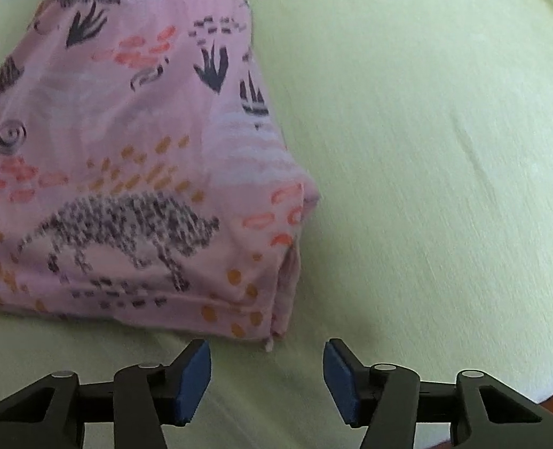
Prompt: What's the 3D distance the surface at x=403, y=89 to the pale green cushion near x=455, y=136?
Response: ~49 mm

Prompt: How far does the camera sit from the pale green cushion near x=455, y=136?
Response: ~242 mm

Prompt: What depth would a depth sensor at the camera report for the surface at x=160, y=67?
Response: ~268 mm

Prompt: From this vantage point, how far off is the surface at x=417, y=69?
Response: ~266 mm

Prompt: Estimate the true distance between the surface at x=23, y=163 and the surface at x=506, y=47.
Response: ~400 mm

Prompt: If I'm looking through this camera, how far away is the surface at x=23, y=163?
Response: ~239 mm

